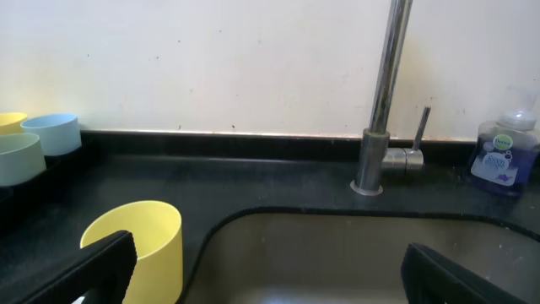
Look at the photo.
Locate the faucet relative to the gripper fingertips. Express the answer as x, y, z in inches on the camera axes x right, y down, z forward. [6.2, -1.2, 11.4]
